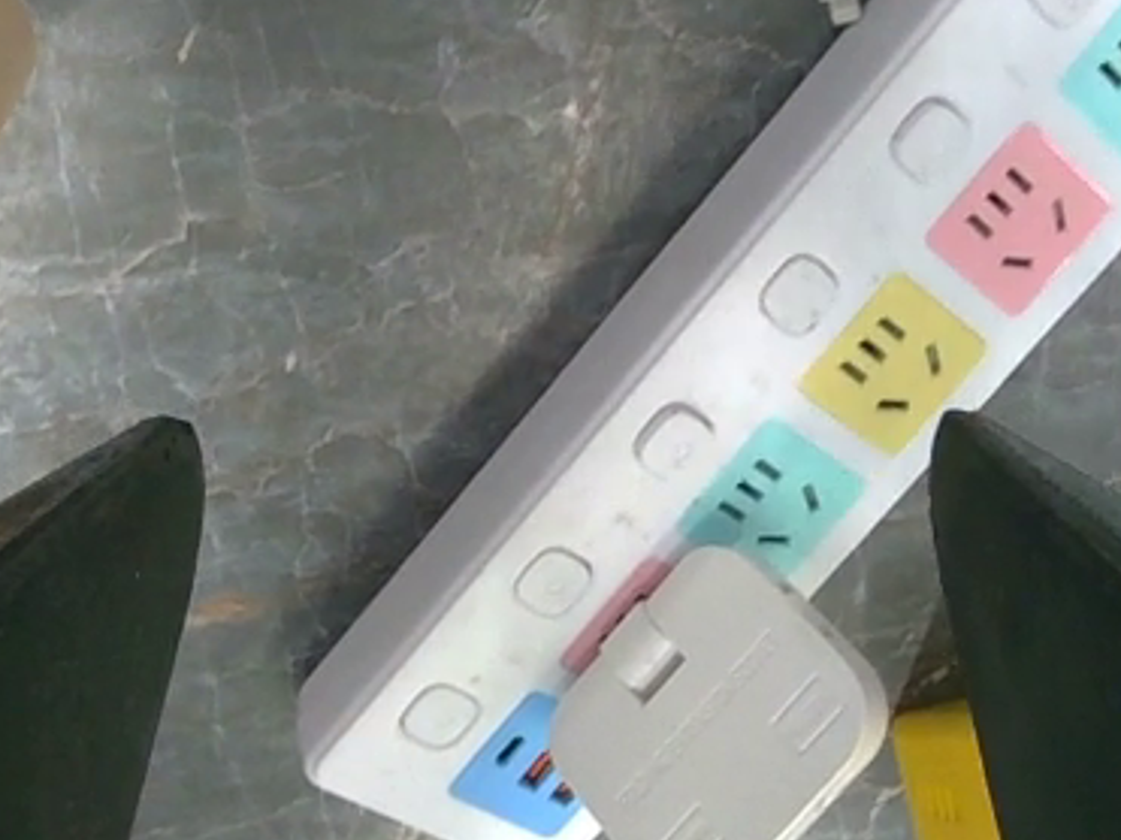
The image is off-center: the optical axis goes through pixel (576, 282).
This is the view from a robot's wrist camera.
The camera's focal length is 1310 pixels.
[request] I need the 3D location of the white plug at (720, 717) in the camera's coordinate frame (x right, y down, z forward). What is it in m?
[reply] (0.030, 0.091, 0.273)
